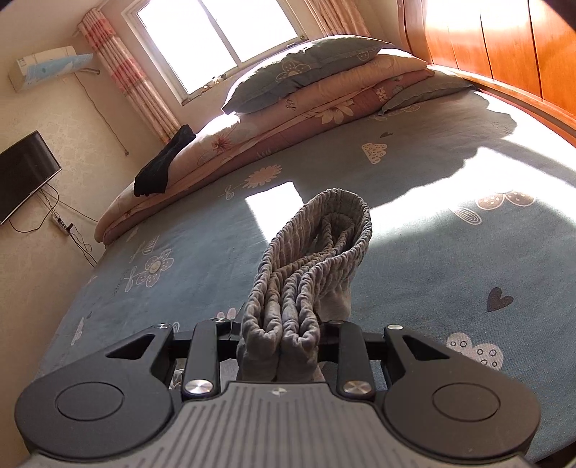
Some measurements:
> What distance separates the dusty blue bedsheet located at (450, 274) from the camera? A rough figure will do. Say it as you would aloud.
thirty-three centimetres
> What distance separates the spot at pixel (199, 147) from the camera? A rough figure will do. Say it as you would aloud.
one hundred eight centimetres
> What distance separates the spot at pixel (84, 242) from the camera? A rough figure will do. Say it as you would aloud.
one hundred seventy-five centimetres
> What distance separates the spot at pixel (122, 201) from the camera? A rough figure will do. Say it as you would aloud.
one hundred twenty-five centimetres
> What distance separates the spot at pixel (132, 139) from the camera? A rough figure will do. Say it as you would aloud.
two hundred forty-four centimetres
> What distance separates the spot at pixel (488, 203) from the camera? A rough figure will do. Say it as you would aloud.
thirty-seven centimetres
> Tell me which of the spot at pixel (494, 151) and the spot at pixel (340, 48) is more distant from the lens.
the spot at pixel (340, 48)
